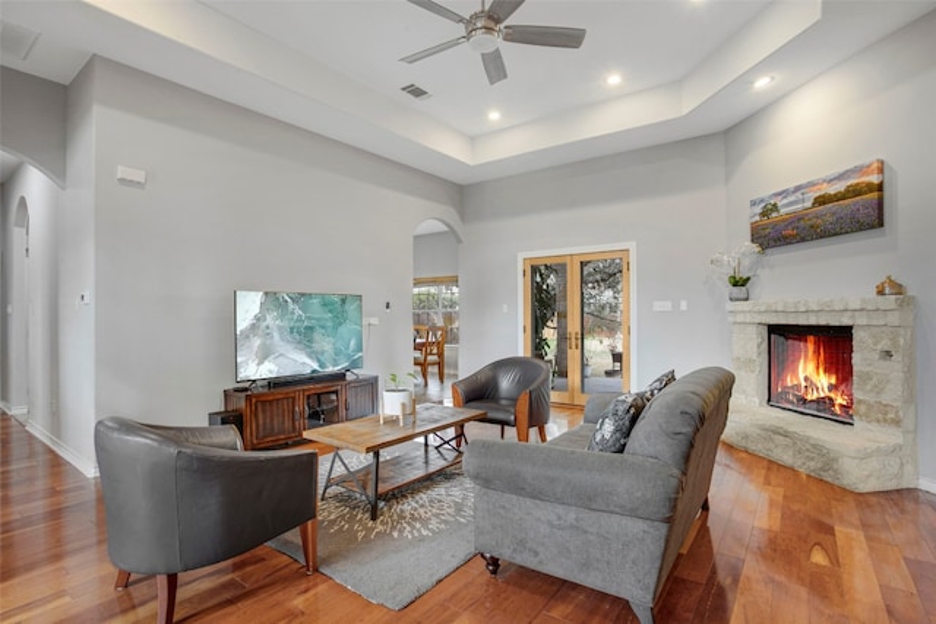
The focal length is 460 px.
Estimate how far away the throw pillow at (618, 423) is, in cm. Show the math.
Edges: (632, 393), (602, 452)
True size ≈ 29.1 cm
Size in pixels = √((632 - 602)² + (452 - 393)²) = 66 px
Depth = focal length × true size / size in pixels = 460 × 29.1 / 66 = 202.8 cm
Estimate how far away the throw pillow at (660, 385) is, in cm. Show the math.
Edges: (644, 396), (675, 371)
True size ≈ 21.8 cm
Size in pixels = √((675 - 644)² + (396 - 371)²) = 40 px
Depth = focal length × true size / size in pixels = 460 × 21.8 / 40 = 250.7 cm
